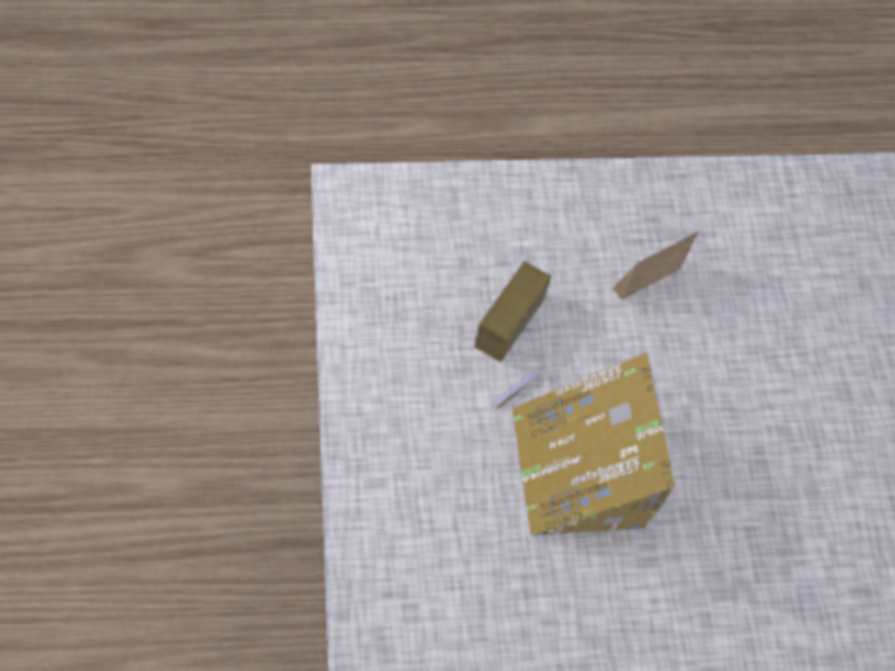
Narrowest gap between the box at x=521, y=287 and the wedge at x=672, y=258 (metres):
0.06
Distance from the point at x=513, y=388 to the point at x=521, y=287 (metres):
0.08
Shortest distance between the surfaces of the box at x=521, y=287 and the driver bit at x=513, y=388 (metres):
0.02
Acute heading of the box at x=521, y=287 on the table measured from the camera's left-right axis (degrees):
58
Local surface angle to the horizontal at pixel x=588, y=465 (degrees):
44
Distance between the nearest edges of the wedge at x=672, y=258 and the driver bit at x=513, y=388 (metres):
0.11
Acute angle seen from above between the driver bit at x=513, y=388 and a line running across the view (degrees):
41
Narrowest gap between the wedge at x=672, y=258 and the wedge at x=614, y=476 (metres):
0.10
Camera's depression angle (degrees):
61
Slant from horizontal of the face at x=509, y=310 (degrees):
1
